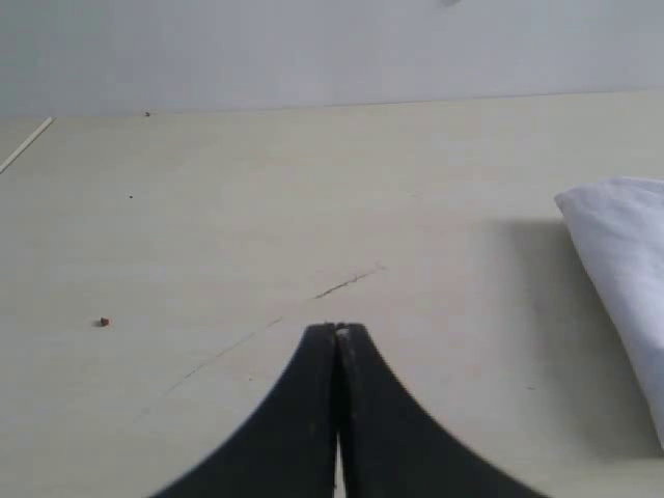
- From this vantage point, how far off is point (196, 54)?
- 0.615 metres
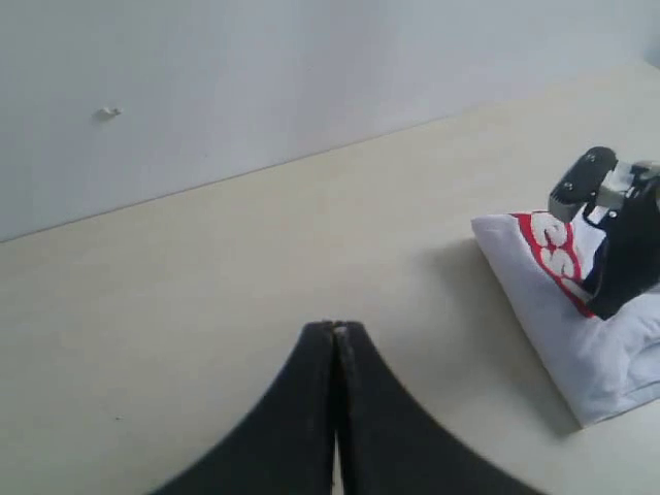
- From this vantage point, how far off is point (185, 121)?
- 0.524 metres
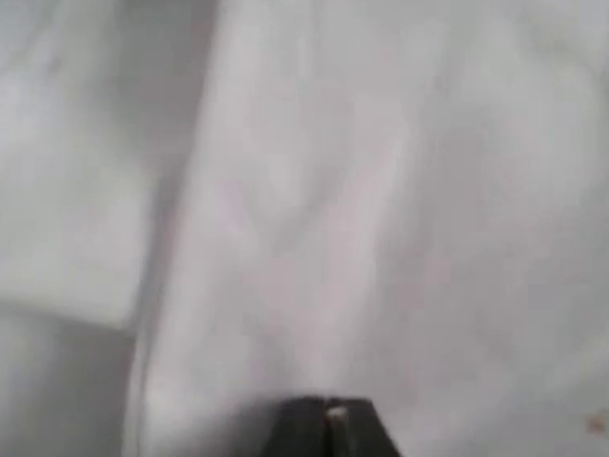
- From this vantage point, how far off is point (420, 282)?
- 0.135 metres
